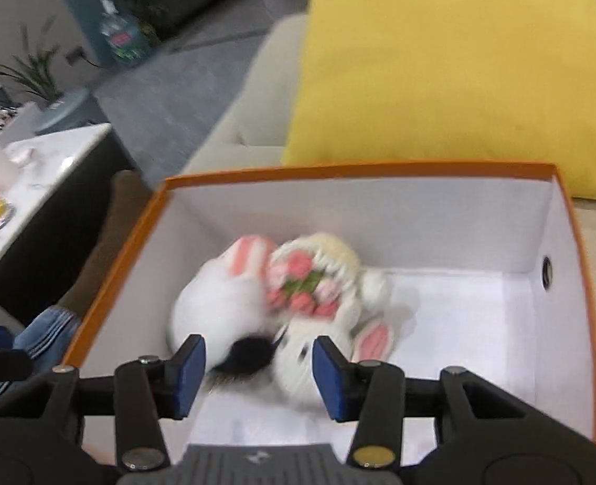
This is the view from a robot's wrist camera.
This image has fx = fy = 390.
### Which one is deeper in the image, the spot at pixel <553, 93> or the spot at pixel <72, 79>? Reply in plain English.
The farther one is the spot at pixel <72, 79>.

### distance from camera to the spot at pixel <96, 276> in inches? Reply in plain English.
The depth is 15.4 inches.

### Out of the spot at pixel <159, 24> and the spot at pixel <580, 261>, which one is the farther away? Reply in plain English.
I'd go with the spot at pixel <159, 24>.

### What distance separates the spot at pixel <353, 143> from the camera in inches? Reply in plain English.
It's roughly 16.0 inches from the lens.

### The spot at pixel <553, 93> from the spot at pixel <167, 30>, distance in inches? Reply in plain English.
The distance is about 125.3 inches.

